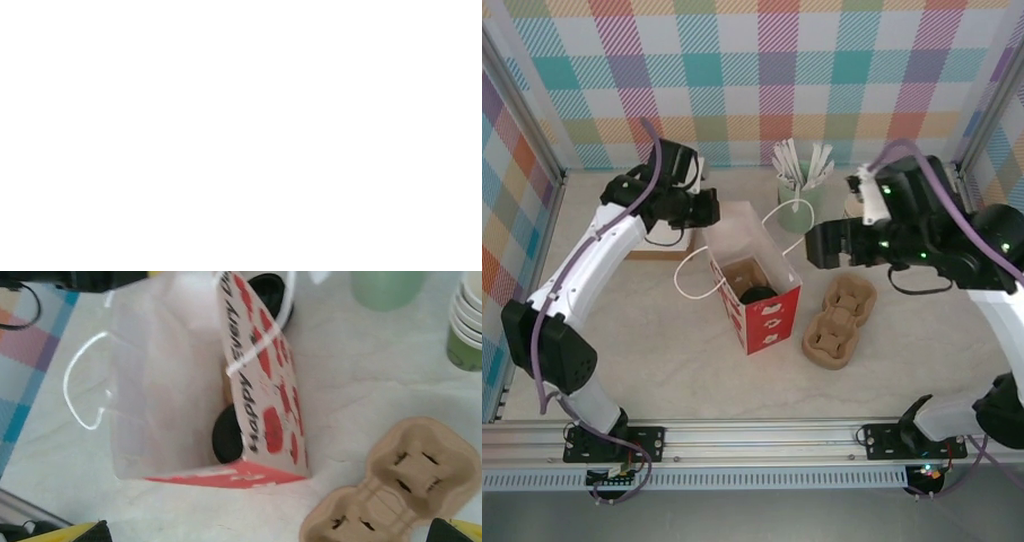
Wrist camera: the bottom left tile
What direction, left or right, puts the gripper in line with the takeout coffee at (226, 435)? left
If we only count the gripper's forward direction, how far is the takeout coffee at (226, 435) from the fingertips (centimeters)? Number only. 31.3
